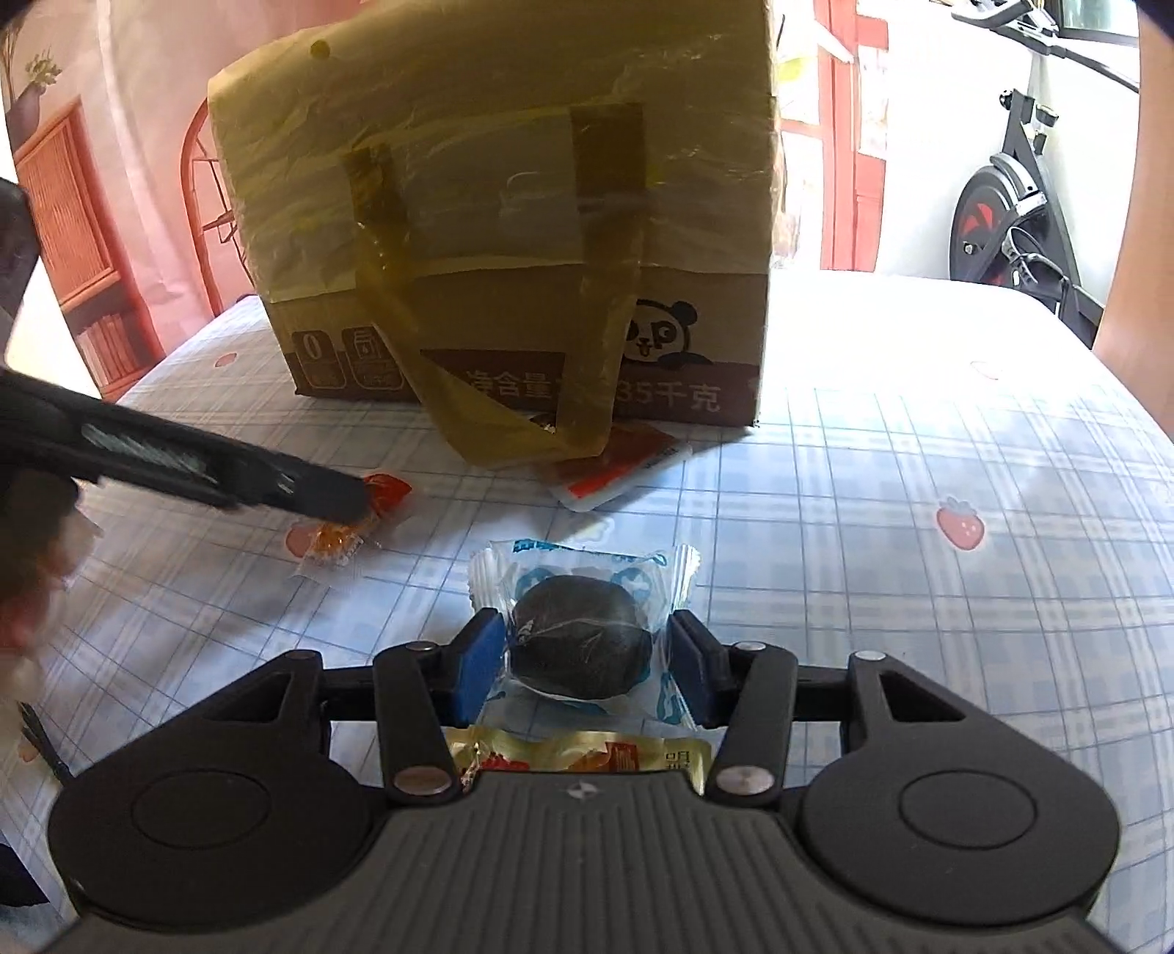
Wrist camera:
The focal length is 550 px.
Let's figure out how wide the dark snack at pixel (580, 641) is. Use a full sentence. The dark snack at pixel (580, 641) has a width of 3.5 centimetres.
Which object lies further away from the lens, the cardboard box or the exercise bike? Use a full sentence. As for the cardboard box and the exercise bike, the farther away is the exercise bike.
